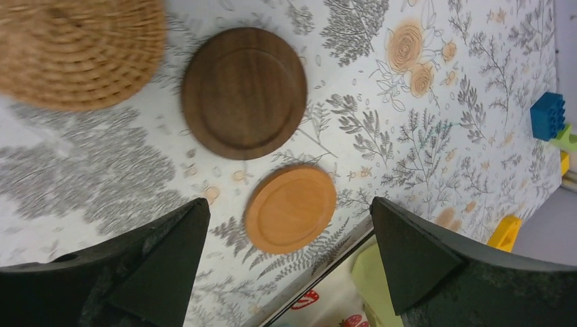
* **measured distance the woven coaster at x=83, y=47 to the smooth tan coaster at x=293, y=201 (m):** 0.18
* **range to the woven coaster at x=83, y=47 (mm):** 149
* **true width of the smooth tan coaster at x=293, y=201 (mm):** 87
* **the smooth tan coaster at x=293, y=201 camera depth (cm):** 26
